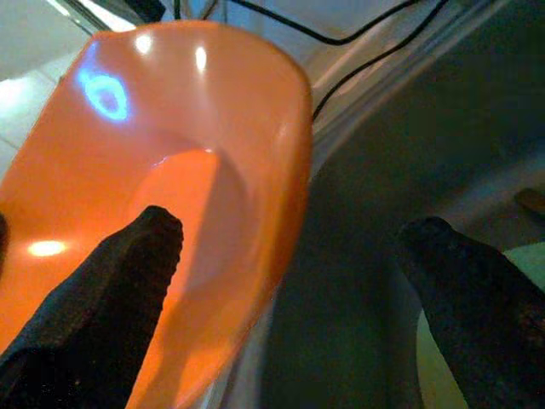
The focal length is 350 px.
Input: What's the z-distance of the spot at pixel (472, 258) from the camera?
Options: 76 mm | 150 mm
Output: 76 mm
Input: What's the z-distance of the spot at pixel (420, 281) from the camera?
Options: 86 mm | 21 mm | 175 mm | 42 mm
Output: 86 mm
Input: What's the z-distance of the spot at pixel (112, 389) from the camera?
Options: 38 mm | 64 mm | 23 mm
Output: 64 mm
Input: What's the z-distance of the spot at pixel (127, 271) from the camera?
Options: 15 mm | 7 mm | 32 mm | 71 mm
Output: 71 mm
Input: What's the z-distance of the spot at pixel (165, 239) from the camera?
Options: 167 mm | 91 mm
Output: 91 mm
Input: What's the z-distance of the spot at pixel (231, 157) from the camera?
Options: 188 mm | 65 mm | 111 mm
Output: 188 mm
